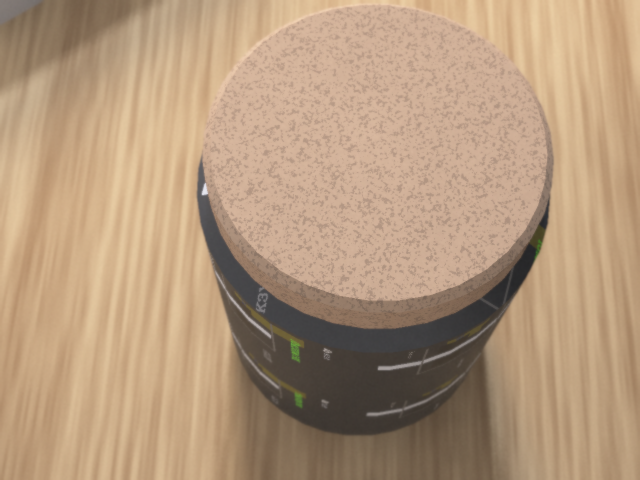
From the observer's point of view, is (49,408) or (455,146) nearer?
(455,146)

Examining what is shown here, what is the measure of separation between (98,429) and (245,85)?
14.6 centimetres

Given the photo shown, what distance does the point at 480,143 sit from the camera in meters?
0.20

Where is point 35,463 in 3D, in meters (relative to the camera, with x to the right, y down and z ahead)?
(-0.093, 0.073, 0.297)

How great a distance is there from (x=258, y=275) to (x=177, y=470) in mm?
123

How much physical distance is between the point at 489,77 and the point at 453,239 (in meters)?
0.04

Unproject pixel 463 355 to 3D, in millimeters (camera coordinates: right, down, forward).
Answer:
(37, 30, 235)

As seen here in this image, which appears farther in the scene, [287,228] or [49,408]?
[49,408]

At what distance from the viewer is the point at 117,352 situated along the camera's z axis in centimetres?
31.2

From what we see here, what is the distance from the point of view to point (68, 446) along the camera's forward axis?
0.30m

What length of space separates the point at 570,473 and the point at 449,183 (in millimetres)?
142

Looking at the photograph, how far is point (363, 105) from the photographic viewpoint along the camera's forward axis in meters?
0.21

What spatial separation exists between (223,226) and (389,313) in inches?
1.61

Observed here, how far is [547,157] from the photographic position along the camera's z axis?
0.667 feet

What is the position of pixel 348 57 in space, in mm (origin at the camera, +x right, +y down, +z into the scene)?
(7, -43, 214)

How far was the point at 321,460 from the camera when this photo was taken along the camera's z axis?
298mm

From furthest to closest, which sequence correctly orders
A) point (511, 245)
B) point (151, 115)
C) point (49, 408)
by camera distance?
point (151, 115), point (49, 408), point (511, 245)

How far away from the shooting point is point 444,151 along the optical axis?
0.668 feet

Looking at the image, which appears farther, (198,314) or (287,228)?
(198,314)

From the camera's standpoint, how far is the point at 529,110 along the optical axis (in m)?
0.21

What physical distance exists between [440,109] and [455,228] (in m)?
0.03

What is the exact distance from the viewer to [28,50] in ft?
1.18

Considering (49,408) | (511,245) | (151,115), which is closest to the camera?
(511,245)
